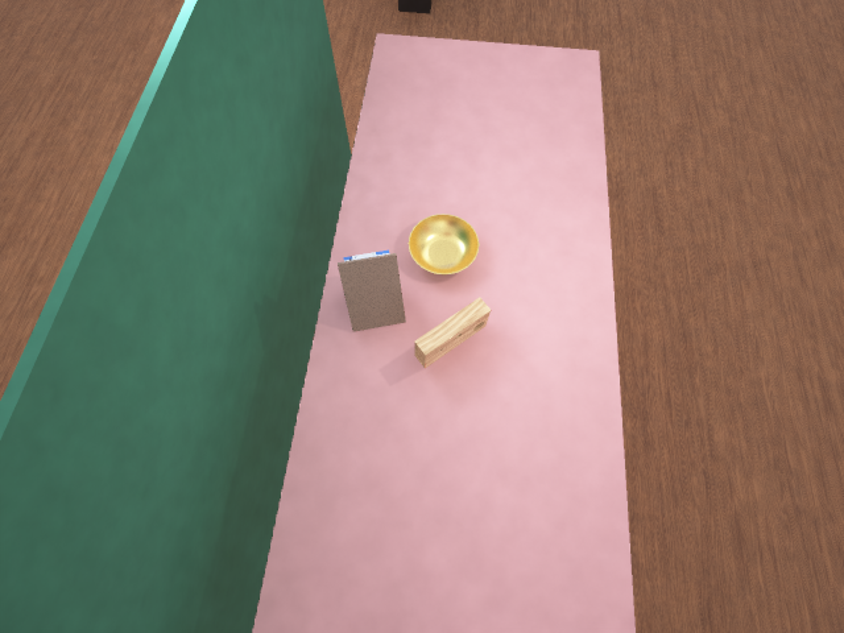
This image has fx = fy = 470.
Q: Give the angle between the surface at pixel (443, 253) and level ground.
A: 0 degrees
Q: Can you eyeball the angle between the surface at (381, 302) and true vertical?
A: 30 degrees
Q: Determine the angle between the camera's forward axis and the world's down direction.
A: 23 degrees
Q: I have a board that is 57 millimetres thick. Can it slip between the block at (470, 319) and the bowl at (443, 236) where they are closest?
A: yes
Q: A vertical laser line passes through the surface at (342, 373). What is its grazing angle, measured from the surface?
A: 90 degrees
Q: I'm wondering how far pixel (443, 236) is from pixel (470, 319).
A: 304 millimetres
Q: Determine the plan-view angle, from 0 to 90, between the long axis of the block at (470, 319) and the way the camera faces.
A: 53 degrees
